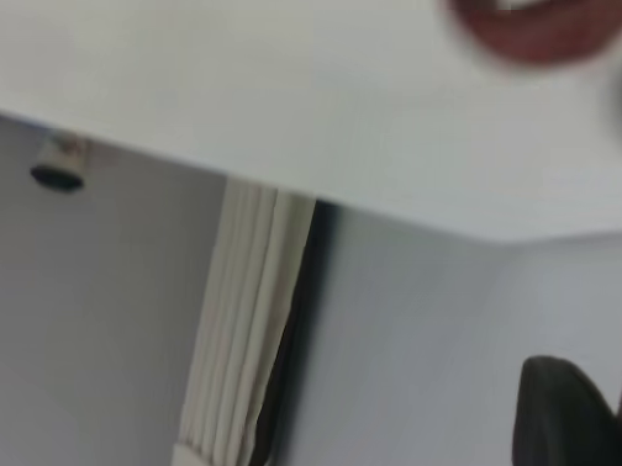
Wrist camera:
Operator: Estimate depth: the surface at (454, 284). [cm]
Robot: Estimated at 75.9 centimetres.
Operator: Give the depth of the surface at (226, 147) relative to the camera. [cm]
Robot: The surface at (226, 147) sits about 54.8 centimetres away.
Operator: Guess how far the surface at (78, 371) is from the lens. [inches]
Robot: Roughly 50.8 inches.
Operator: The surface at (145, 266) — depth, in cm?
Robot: Around 132.3 centimetres.
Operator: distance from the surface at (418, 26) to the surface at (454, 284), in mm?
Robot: Estimated: 473 millimetres.
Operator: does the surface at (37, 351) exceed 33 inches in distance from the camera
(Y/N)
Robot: Y
